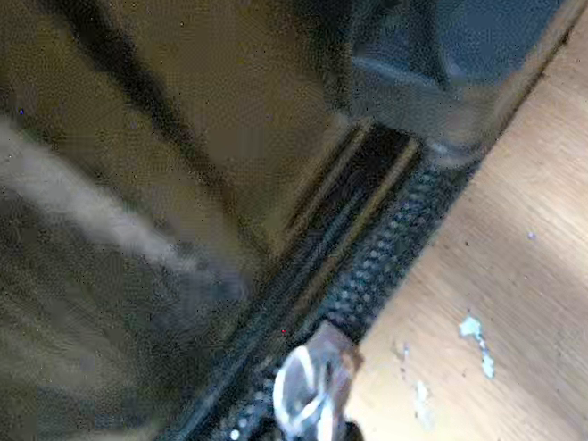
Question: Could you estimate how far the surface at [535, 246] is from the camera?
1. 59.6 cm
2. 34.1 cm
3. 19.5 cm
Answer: 3. 19.5 cm

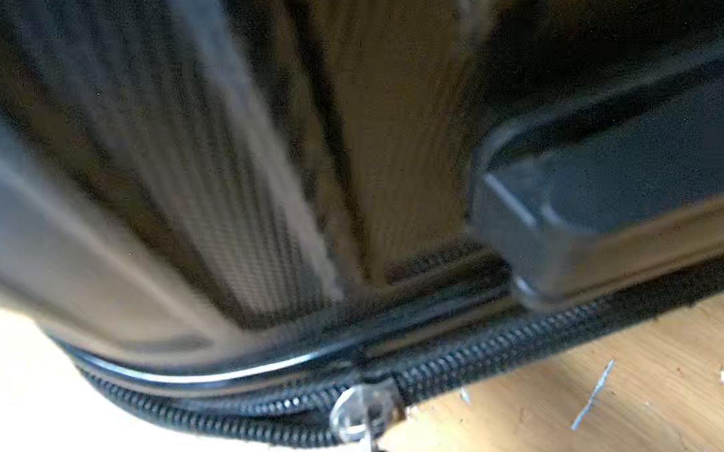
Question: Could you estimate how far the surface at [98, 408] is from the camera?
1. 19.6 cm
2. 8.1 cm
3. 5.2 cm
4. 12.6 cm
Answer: 1. 19.6 cm

